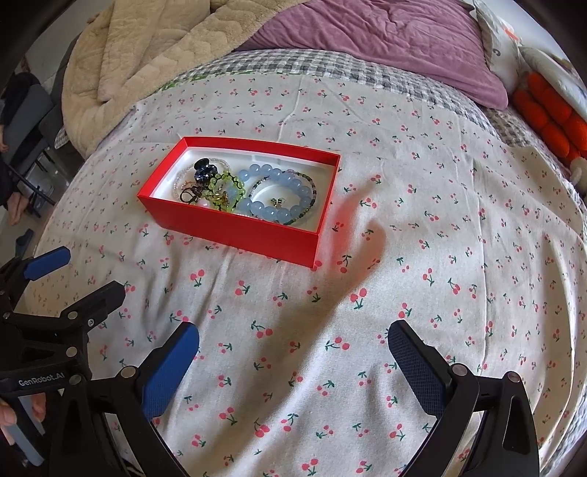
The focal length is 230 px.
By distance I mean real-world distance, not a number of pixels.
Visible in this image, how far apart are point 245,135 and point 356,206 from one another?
0.602 feet

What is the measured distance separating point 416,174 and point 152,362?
0.30 meters

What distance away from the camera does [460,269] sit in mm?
189

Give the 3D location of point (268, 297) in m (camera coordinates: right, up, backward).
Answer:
(-0.023, -0.033, -0.192)

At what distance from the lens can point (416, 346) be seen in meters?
0.08

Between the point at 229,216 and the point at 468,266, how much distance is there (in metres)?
0.24

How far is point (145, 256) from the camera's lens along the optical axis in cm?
20.4

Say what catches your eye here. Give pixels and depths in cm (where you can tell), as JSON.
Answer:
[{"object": "purple pillow", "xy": [385, 40]}, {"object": "blue bead bracelet", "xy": [278, 194]}, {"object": "black hair clip", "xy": [206, 170], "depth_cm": 19.4}, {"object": "red open box", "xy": [234, 229], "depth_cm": 17.6}, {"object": "green-and-black bracelet", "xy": [230, 187]}]

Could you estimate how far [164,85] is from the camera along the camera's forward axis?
14.07 inches

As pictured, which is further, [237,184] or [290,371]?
[237,184]

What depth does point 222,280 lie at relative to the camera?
0.20 meters

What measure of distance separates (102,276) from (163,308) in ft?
0.36

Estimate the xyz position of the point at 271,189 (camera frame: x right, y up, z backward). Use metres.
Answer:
(-0.021, 0.062, -0.198)

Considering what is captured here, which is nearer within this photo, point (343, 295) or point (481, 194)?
point (343, 295)

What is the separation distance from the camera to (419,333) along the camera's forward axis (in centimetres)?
16.4

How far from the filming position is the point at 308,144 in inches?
10.36

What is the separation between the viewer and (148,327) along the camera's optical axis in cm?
17.8
